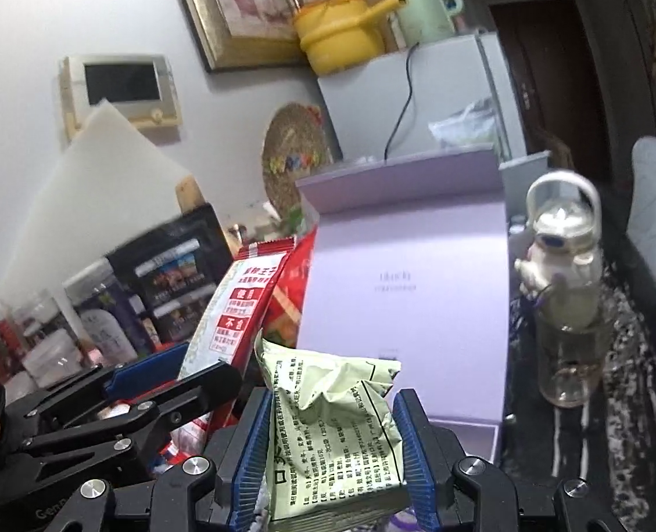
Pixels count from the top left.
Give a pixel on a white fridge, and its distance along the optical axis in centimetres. (429, 93), 82.5 cm
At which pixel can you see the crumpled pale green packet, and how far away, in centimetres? (336, 430), 10.3 cm
